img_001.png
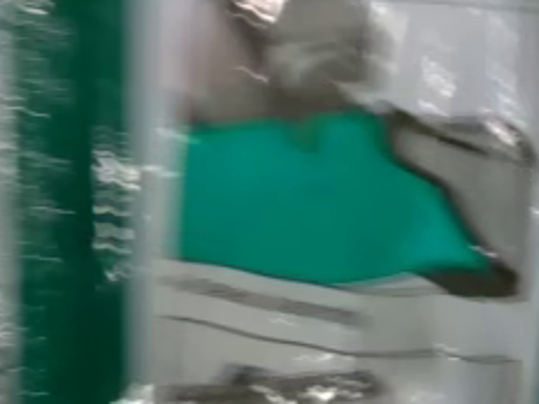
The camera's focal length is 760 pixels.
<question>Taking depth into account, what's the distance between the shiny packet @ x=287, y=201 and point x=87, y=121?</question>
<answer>3.3 cm</answer>
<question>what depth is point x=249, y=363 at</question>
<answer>12.2 cm</answer>
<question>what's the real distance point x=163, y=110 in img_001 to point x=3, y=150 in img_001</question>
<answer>2.7 cm</answer>
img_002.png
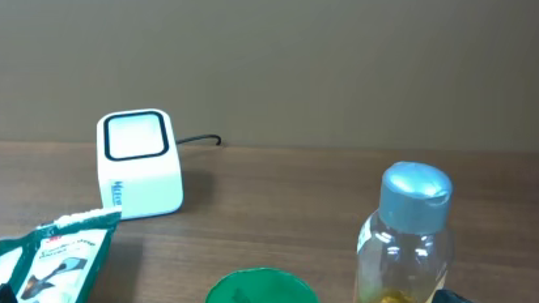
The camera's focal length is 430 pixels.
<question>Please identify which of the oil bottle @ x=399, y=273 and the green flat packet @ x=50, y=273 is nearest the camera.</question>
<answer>the oil bottle</answer>
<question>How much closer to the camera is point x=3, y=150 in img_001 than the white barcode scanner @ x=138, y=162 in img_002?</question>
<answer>33.1 cm</answer>
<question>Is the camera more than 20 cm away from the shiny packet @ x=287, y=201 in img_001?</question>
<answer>no</answer>
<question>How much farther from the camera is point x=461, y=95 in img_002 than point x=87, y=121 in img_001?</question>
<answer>47.4 cm</answer>
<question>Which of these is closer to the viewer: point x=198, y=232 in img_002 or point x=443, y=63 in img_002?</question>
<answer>point x=198, y=232 in img_002</answer>
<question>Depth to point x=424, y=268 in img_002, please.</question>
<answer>20.8 cm</answer>
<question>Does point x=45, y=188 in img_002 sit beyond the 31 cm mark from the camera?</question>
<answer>yes</answer>
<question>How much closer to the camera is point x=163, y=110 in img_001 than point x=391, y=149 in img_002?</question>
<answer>51.2 cm</answer>
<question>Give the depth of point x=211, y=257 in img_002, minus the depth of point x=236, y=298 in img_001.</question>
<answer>28.0 cm</answer>
